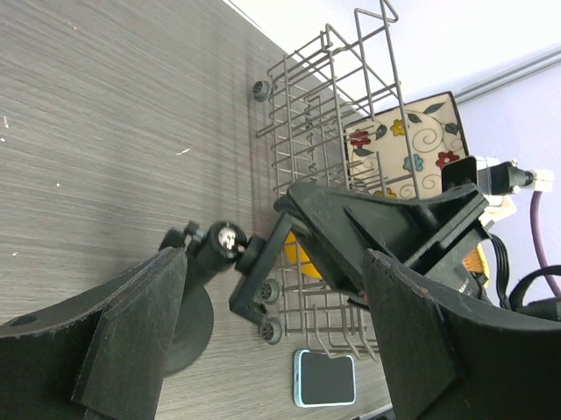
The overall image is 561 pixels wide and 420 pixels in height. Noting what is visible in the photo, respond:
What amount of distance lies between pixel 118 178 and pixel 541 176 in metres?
0.386

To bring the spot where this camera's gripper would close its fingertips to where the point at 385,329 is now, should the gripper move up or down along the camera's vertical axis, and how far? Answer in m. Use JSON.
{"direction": "down", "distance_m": 0.023}

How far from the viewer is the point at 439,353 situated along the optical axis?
0.080 meters

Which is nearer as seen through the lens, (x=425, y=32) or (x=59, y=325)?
(x=59, y=325)

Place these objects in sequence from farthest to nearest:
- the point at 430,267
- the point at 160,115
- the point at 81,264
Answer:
the point at 160,115 > the point at 81,264 > the point at 430,267

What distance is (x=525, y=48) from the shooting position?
2.708ft

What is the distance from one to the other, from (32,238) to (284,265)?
317mm

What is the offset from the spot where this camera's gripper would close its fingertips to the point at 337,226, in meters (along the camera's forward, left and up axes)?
(0.061, -0.037, 0.009)

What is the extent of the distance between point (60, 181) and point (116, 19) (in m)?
0.233

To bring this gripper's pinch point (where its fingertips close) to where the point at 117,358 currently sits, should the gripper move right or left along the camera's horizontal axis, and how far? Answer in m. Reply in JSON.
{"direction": "left", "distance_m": 0.037}

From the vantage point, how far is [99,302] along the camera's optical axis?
0.278 feet

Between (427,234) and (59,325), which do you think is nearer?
(59,325)

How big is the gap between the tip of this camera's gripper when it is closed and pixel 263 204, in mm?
393

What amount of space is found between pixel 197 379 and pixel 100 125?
0.299 metres

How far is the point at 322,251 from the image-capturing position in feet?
0.807

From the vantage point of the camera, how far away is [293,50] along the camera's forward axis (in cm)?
75.8

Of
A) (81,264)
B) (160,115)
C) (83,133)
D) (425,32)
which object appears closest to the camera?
(81,264)

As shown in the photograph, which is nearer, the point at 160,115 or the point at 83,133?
the point at 83,133

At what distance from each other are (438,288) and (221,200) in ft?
1.319

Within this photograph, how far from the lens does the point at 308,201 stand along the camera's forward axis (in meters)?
0.211

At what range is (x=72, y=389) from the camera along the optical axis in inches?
2.61

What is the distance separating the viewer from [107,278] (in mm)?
335

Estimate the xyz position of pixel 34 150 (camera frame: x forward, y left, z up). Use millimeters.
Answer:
(317, 230, 57)

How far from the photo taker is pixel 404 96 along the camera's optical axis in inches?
38.35

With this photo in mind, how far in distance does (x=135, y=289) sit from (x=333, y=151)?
68.2 cm

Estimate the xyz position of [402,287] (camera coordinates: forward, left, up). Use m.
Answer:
(0.102, -0.036, -0.023)

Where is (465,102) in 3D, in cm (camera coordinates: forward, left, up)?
(94.8, -51.4, 30.3)
